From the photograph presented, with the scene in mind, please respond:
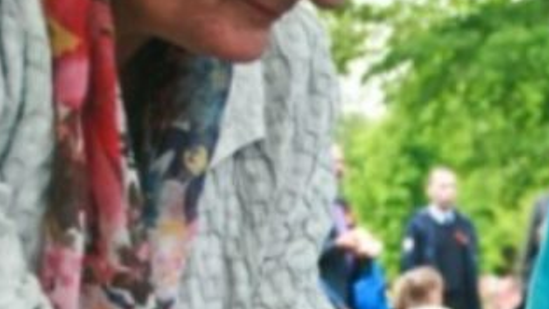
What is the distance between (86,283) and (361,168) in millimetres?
32032

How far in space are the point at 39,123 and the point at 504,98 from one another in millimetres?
14128

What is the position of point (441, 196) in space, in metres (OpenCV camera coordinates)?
(1.18, 0.30, 13.42)

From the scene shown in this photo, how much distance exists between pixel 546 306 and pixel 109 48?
5.40 ft

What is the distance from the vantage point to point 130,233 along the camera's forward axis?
202 cm

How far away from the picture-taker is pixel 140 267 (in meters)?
2.02

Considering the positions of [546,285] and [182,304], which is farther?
[546,285]

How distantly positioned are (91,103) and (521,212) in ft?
93.5

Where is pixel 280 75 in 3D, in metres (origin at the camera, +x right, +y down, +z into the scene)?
(0.01, -0.10, 2.40)

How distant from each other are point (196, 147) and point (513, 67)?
1307 cm

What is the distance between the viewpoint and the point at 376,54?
17.5 meters

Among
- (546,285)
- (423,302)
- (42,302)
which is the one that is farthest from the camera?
(423,302)

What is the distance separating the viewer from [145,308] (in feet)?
6.65

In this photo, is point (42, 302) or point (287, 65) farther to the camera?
point (287, 65)

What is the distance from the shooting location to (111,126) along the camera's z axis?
1.96m

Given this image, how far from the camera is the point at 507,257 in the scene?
29.9 metres

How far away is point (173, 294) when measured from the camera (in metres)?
2.10

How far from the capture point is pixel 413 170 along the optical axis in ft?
109

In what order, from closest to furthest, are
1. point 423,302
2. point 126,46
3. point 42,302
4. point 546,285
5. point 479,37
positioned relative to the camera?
point 42,302, point 126,46, point 546,285, point 423,302, point 479,37

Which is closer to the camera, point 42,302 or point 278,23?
point 42,302

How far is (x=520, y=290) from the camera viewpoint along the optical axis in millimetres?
14126

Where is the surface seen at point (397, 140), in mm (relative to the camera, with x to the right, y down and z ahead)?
(1754, -199, 27039)

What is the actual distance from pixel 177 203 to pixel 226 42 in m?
0.22
